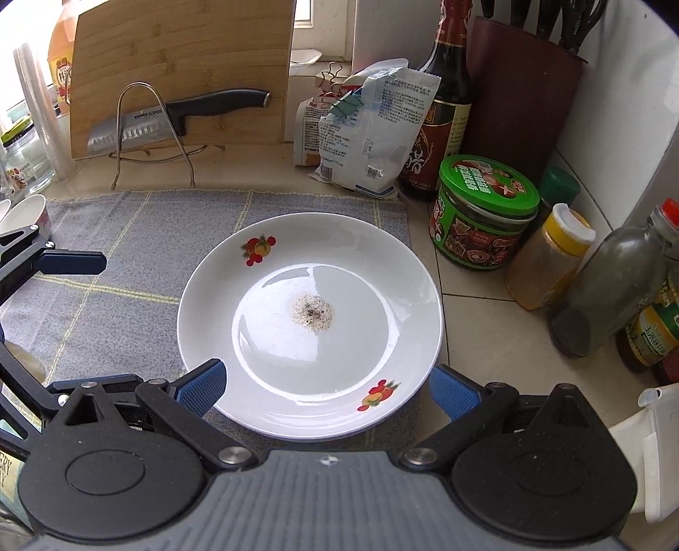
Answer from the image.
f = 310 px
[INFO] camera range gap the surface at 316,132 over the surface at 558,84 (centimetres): 14.7
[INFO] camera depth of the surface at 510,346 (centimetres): 24.2
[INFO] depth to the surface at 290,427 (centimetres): 14.9
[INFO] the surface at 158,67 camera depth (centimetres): 27.6
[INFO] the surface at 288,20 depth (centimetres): 24.7
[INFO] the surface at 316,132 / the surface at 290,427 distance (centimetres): 32.6
